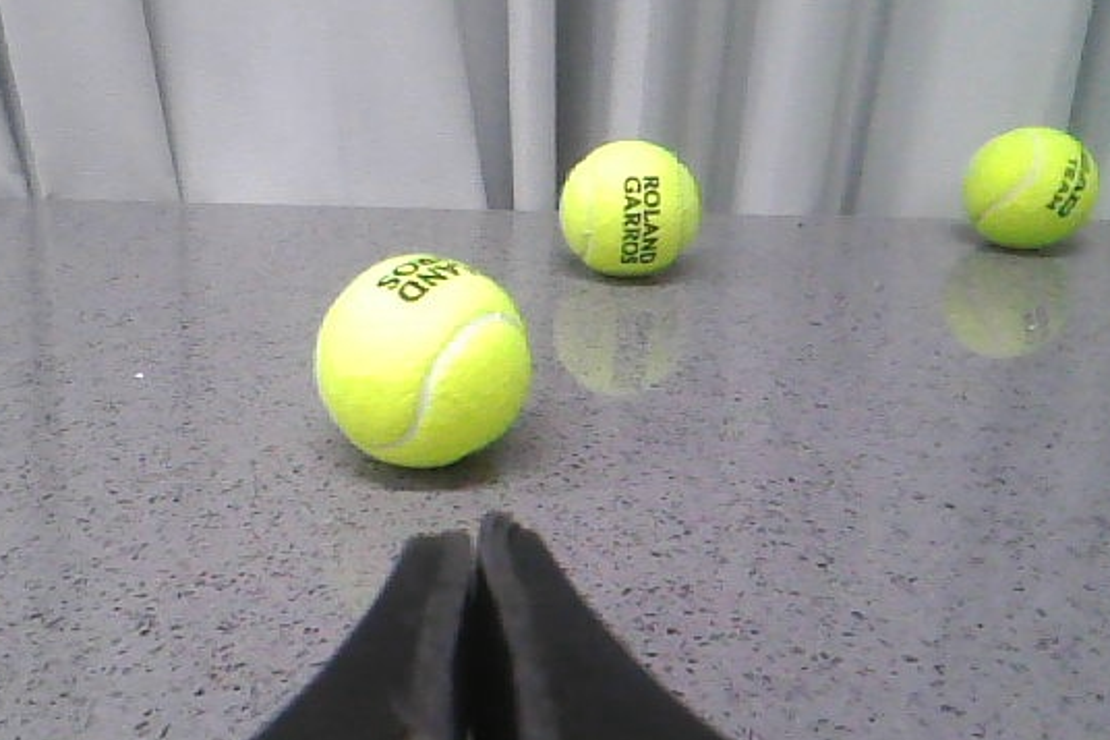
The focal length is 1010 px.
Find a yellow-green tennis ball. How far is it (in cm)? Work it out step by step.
Position in the image: (1034, 181)
Opposite edges: (1031, 127), (1031, 247)
Size in pixels = 247 − 127 = 120 px
Physical size ≈ 6.4 cm
Depth = focal length × physical size / size in pixels = 1010 × 6.4 / 120 = 53.9 cm
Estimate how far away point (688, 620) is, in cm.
25.9
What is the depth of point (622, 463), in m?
0.338
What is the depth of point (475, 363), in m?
0.304
